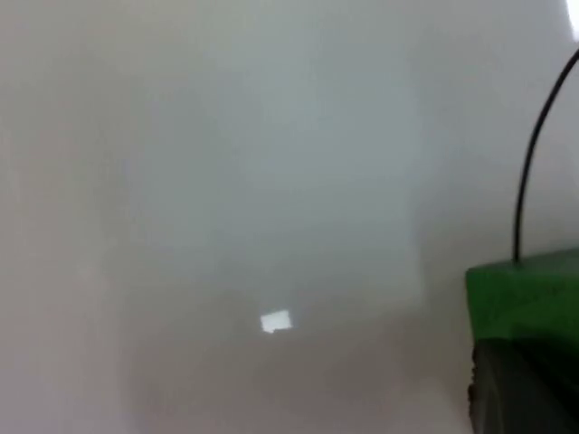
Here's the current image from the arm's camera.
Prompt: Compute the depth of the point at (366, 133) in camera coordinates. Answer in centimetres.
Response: 14.6

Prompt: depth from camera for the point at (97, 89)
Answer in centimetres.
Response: 12.6

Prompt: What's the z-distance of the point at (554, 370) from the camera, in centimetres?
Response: 10.1

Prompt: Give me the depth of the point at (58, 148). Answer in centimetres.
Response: 12.3

